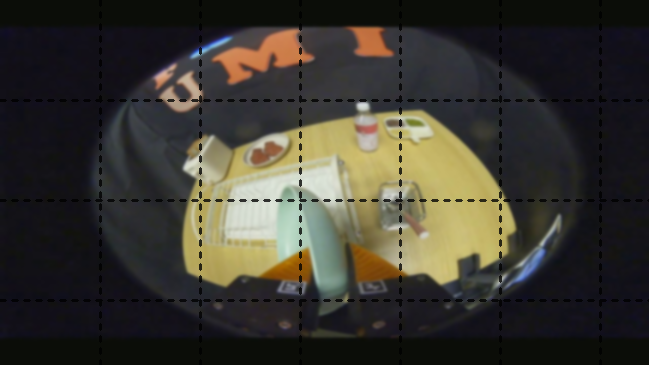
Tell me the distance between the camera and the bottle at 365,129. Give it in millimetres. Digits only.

381

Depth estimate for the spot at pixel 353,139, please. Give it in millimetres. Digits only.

514

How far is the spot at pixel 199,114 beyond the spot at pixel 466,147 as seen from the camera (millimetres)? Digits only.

129

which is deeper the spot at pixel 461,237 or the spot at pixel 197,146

spot at pixel 197,146

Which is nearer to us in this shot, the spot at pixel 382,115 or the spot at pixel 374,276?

spot at pixel 374,276

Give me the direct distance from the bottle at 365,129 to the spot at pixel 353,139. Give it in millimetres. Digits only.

134

